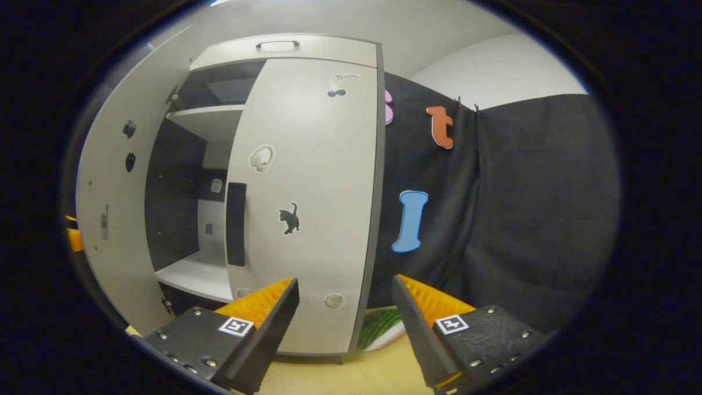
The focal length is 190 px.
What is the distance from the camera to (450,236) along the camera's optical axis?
2.754ft

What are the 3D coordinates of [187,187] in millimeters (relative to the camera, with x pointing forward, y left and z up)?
(408, 503, 41)

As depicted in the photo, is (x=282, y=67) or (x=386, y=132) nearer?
(x=282, y=67)

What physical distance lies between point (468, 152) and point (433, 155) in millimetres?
277

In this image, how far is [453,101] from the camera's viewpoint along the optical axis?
890 millimetres

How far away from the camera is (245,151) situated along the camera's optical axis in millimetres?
246

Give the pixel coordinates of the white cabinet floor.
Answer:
[195, 277]

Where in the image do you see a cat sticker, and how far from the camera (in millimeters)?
[289,219], 270 millimeters

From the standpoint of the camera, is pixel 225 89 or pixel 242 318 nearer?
pixel 242 318

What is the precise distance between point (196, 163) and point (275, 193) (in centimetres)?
44.8

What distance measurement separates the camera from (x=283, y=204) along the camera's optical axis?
26.7 cm

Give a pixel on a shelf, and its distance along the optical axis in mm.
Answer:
[204,119], 310 mm

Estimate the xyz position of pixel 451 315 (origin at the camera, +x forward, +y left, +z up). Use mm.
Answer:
(75, -59, -76)

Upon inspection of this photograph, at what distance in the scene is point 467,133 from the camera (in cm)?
88.5

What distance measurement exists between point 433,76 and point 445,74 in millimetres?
190

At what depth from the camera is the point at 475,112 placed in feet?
3.05

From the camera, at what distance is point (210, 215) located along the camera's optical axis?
0.51m

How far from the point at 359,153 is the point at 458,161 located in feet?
2.59

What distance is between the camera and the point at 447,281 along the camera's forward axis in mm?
880

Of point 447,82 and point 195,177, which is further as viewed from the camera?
point 447,82
